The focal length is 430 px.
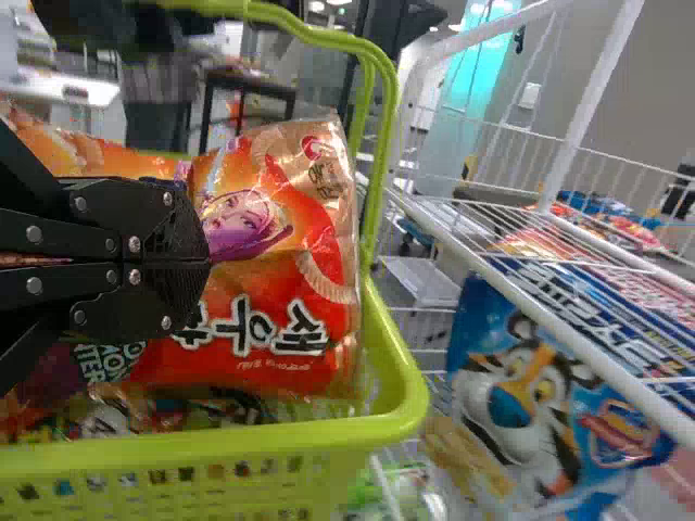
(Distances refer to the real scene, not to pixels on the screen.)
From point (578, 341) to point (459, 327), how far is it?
285 millimetres

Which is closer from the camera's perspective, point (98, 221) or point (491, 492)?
point (98, 221)

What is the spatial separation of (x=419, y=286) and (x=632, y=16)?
6.443 ft

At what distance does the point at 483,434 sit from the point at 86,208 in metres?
0.446

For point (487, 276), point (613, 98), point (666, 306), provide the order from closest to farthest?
point (487, 276), point (666, 306), point (613, 98)

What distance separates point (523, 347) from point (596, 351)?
22.6 centimetres

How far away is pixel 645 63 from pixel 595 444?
6.854ft

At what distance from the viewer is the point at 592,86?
0.539 metres

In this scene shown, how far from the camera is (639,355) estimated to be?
1.232ft

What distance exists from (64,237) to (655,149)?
2562mm

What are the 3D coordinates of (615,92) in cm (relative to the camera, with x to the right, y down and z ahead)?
(117.6, -74.3, 189.7)

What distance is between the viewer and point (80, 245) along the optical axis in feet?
0.344

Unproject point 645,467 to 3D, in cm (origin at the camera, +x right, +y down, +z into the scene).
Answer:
(25.3, 18.1, 36.6)

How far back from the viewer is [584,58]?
1853 millimetres

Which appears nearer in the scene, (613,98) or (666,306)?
(666,306)

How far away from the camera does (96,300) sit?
0.111m

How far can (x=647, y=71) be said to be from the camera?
1870 millimetres

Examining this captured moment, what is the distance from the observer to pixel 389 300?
2360 millimetres

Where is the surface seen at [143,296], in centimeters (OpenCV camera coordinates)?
(-6.4, 1.2, 13.0)

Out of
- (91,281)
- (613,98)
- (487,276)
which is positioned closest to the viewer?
(91,281)

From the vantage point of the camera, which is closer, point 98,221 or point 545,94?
point 98,221

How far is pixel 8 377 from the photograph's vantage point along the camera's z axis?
0.092m

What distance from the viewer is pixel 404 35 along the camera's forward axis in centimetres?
232.0
